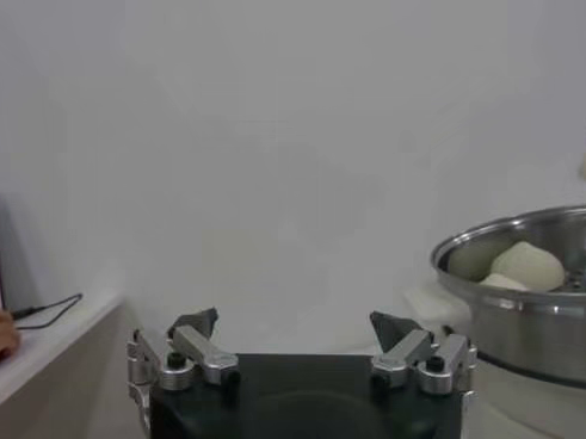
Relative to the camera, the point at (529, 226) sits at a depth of 51.1 centimeters.
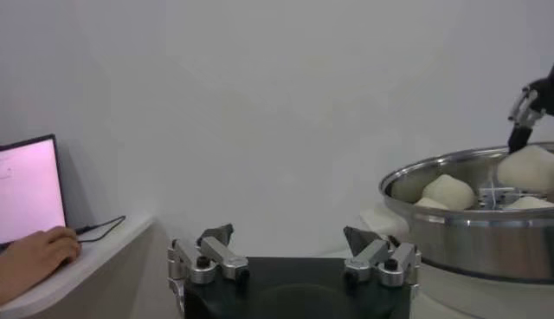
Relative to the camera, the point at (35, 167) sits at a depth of 68.4 centimeters.
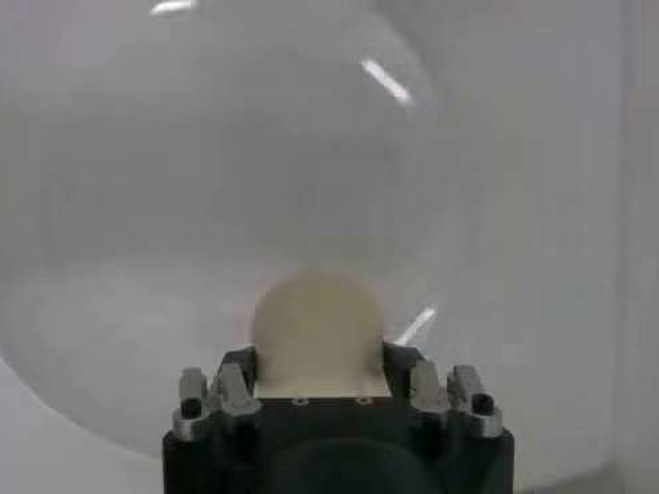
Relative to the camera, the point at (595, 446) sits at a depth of 42.6 centimeters.
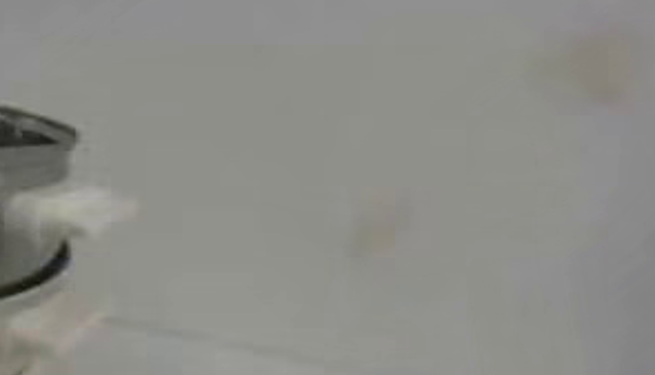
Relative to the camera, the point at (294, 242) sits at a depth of 68.3 centimeters.
